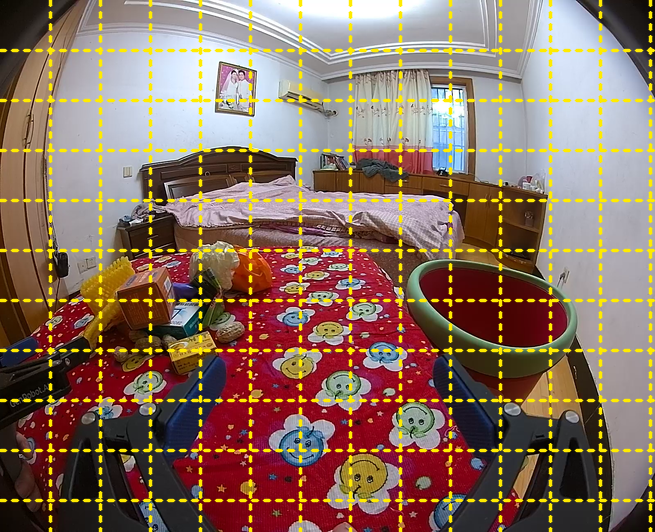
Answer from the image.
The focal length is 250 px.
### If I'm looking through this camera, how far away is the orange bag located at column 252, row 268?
0.30 meters

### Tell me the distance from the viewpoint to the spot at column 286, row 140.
3.00 meters

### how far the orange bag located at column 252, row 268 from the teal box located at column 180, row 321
0.11 meters

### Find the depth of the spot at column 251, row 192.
2.23 meters

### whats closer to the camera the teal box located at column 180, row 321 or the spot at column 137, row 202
The teal box located at column 180, row 321

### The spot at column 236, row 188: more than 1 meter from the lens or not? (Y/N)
Y

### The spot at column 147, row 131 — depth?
1.47 meters

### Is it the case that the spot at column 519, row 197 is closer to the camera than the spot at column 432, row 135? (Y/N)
Y

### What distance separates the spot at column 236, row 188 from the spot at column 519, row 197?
2.88 meters

